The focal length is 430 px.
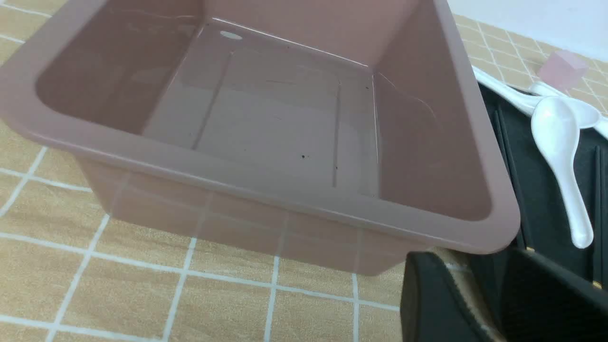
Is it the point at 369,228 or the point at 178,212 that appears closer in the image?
the point at 369,228

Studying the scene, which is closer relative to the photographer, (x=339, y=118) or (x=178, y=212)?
(x=178, y=212)

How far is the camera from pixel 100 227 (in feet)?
0.788

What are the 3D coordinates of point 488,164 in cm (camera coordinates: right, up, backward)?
(9.2, 0.6, -21.8)

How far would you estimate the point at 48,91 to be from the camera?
0.179m

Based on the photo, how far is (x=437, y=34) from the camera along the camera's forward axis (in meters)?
0.315

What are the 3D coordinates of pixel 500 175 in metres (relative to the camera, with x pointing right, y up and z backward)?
(0.097, 0.001, -0.215)

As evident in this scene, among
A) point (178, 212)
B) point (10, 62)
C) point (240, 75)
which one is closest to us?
point (10, 62)

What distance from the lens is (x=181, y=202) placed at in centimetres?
20.8

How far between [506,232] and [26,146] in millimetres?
267

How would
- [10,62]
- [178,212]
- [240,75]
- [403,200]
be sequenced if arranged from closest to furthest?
[10,62]
[178,212]
[403,200]
[240,75]

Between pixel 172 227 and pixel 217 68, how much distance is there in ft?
0.566

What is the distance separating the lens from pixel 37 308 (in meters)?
0.204

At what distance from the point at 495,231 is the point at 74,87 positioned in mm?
201

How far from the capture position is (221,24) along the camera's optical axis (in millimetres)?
406

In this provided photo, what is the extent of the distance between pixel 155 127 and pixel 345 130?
15.1 centimetres

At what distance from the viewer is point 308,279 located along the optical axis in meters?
0.257

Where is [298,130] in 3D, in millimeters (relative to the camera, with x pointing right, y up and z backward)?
(-6, 37, -343)

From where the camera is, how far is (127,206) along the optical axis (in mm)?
224

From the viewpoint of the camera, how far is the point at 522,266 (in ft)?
0.346

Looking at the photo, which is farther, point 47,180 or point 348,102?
point 348,102

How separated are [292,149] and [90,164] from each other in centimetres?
16.1

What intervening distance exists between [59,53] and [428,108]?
0.709 feet
